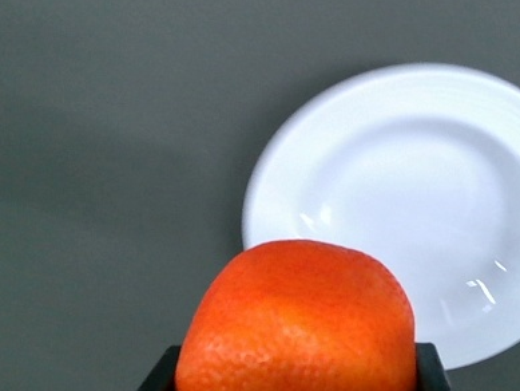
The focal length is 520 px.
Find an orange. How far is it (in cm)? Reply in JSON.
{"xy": [294, 378], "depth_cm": 12.2}
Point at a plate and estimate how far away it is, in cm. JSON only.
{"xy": [436, 170], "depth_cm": 34.3}
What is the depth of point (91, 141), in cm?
34.4
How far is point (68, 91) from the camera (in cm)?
33.1
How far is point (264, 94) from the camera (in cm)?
33.2
